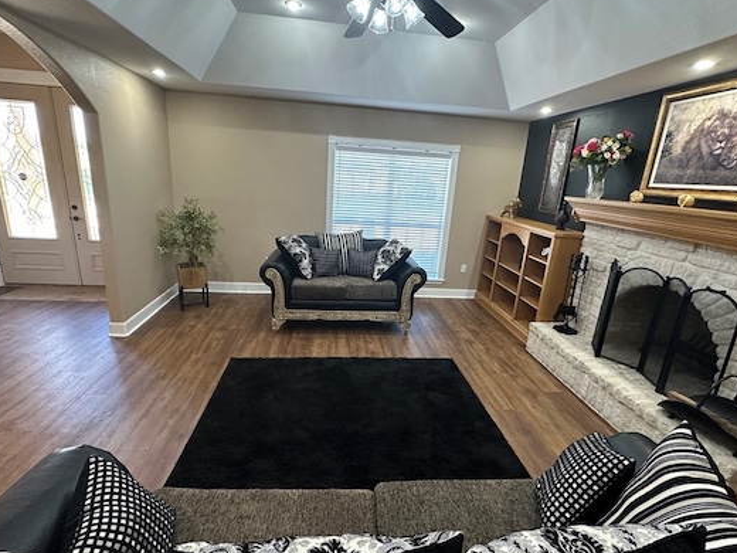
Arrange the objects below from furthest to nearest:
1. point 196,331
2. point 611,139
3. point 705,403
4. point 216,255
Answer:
point 216,255
point 196,331
point 611,139
point 705,403

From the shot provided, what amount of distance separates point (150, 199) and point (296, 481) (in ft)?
11.2

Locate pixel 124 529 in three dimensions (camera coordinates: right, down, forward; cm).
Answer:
(-59, 61, 86)

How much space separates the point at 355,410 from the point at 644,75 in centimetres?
313

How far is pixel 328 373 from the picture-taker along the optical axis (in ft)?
9.73

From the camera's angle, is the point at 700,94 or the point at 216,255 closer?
the point at 700,94

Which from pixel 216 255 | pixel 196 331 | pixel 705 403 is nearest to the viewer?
pixel 705 403

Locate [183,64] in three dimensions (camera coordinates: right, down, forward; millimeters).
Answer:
(-1637, -1879, 3142)

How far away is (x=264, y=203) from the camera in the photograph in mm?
4611

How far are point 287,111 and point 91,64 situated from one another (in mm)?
1963

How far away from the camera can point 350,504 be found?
127 centimetres

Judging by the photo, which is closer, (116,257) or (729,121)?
(729,121)

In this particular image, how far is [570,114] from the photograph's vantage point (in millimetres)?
3893

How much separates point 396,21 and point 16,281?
5383 mm

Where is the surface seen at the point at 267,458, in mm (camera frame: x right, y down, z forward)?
(-581, 1045, 2055)

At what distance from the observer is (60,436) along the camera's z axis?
7.02 feet

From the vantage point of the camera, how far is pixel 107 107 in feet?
10.0

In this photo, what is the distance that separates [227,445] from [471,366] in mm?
2092

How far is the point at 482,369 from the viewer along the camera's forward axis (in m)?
3.19

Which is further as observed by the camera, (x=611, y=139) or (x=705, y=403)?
(x=611, y=139)

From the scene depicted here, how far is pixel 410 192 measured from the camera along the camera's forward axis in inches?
189

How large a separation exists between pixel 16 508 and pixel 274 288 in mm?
2631

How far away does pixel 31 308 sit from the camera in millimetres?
3830
